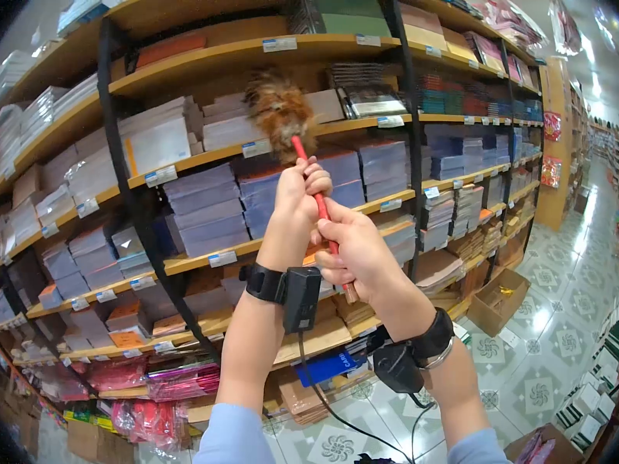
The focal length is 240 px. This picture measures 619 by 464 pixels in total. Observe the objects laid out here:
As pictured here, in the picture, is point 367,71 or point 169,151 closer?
point 169,151

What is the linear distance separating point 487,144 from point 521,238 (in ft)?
5.77

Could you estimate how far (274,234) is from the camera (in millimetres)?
265

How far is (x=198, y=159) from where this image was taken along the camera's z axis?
526 mm

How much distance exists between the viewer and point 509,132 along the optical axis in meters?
0.94

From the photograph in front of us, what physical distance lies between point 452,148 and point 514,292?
160.1 cm

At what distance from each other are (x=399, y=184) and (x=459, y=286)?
1.34m

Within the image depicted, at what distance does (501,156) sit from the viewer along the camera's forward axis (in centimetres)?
101.3

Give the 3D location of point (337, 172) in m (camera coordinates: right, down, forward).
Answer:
(0.118, -0.248, 0.979)

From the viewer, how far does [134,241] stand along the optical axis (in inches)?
21.70

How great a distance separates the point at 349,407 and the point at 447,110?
170.8 cm

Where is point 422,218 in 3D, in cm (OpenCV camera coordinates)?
(43.9, -5.0, 85.7)

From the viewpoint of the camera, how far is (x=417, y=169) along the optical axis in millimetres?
771

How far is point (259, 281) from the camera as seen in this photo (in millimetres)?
253

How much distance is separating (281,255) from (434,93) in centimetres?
91.3

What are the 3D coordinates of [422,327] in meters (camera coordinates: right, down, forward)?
(0.108, 0.093, 0.198)

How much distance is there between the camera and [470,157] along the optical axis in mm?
905

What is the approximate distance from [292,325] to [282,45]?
24.29 inches

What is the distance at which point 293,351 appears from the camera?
3.190 feet
